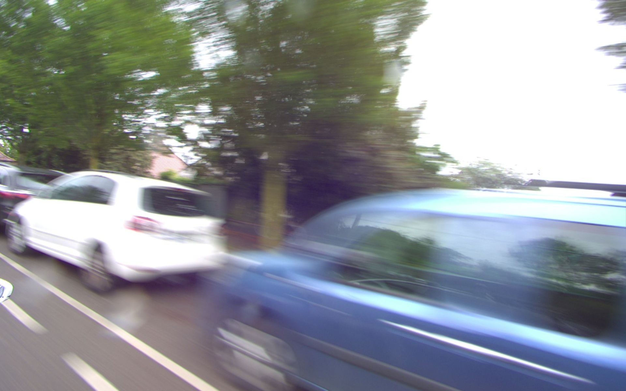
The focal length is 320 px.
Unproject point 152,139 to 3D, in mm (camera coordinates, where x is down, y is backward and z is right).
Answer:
(-1857, -9553, -4812)

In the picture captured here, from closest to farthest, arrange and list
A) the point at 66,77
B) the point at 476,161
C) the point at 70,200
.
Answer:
1. the point at 70,200
2. the point at 66,77
3. the point at 476,161

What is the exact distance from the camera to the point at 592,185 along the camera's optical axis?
5.83 ft

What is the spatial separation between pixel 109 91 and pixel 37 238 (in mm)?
5625

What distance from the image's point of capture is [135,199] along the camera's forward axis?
417cm

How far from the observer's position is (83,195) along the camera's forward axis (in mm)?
4662

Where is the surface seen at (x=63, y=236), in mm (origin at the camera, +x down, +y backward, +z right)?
(449, -4717, -3682)

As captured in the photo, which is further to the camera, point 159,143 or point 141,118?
point 159,143

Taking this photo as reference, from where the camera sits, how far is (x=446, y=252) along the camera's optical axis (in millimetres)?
1927

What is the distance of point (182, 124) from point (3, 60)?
548 cm

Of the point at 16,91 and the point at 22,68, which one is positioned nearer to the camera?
the point at 22,68

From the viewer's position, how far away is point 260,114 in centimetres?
575

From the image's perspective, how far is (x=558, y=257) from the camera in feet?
5.33

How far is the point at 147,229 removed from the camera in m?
4.22

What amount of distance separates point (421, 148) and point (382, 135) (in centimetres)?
221

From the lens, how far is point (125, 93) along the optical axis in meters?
9.19

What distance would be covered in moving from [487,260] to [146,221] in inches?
157

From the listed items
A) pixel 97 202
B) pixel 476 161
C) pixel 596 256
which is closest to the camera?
pixel 596 256

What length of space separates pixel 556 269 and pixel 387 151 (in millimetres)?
5942

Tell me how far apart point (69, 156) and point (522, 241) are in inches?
943

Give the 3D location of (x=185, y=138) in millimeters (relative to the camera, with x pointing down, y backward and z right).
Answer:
(-2310, -11811, -4755)

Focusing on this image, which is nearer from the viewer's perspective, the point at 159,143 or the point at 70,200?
the point at 70,200

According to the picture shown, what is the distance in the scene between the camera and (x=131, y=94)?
9.44m
